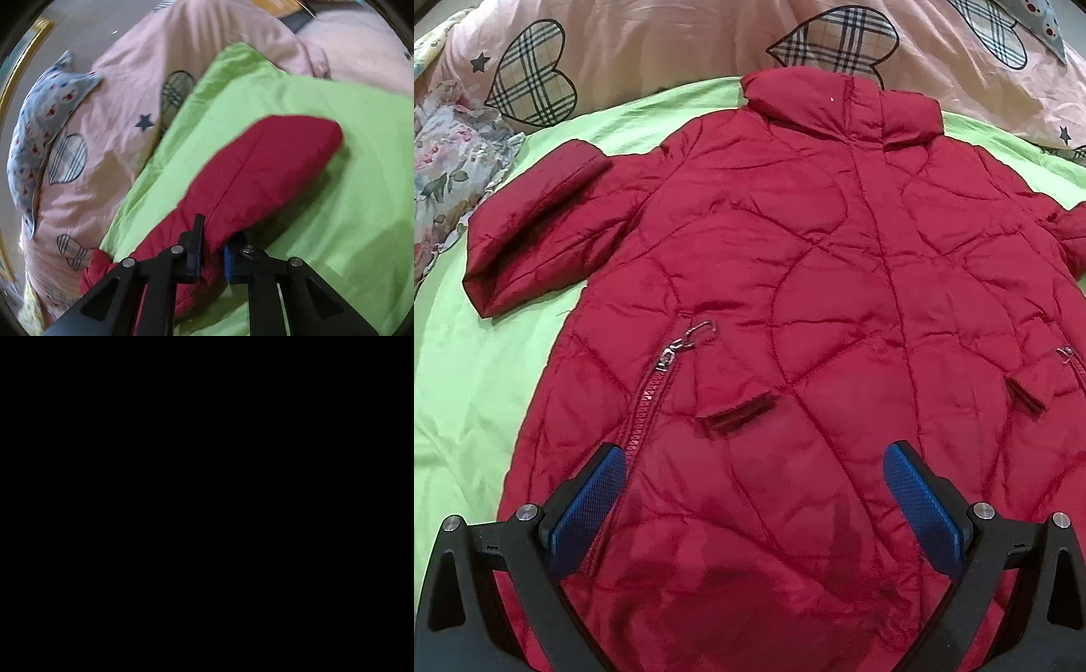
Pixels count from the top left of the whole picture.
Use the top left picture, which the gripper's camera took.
Q: Assess if point x=97, y=220 is at a larger distance from the camera than point x=78, y=160.
A: Yes
Q: Let me know whether point x=119, y=180 is farther from the camera than 900 millimetres.
A: No
Q: At what distance from the camera does point x=91, y=210 appear (millimetres)?
A: 434
Q: Depth of point x=89, y=183 minus depth of point x=288, y=263 (millimetres)?
A: 347
Q: How long would a straight line from point x=139, y=123 to point x=97, y=220 be (millimetres)?
A: 376
